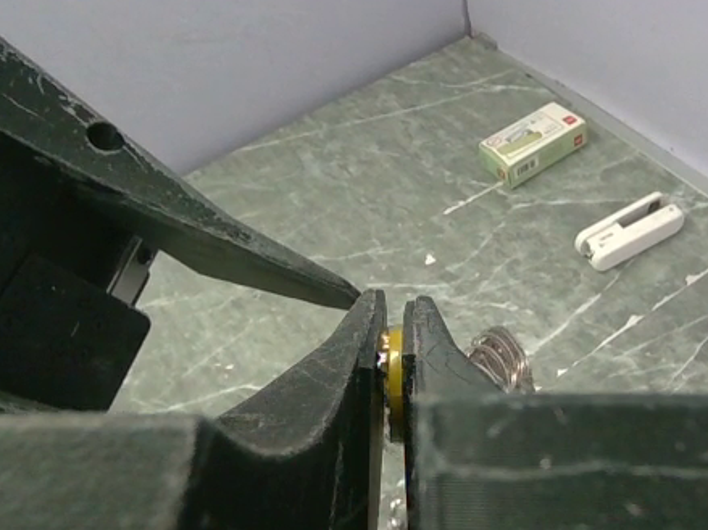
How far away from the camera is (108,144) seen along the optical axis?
0.179 meters

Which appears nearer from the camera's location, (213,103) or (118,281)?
(118,281)

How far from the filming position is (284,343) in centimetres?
62.9

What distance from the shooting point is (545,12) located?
0.744 metres

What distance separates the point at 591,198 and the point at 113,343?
0.553 metres

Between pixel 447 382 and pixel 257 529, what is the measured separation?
54mm

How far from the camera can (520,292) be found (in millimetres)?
597

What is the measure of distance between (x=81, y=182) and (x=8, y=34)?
60.5 cm

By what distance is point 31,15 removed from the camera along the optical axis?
668 mm

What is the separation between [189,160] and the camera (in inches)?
33.61

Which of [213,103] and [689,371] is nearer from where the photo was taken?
[689,371]

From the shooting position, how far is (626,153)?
67.6 cm

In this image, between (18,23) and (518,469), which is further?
(18,23)

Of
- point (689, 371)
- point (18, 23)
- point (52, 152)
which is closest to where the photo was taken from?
point (52, 152)

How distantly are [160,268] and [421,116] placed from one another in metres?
0.364

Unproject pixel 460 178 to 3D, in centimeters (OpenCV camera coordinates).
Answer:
(12.2, -10.0, 71.5)

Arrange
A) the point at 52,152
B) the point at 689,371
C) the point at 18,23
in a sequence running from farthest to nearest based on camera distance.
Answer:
the point at 18,23 → the point at 689,371 → the point at 52,152

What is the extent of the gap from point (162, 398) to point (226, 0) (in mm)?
453

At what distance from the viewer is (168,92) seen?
784mm

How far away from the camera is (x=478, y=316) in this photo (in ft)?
1.946

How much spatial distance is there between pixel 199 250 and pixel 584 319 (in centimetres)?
45.4

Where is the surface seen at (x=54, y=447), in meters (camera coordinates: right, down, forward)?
(-0.016, 0.010, 0.036)

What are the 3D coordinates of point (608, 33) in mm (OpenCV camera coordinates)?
(283, -259, 665)
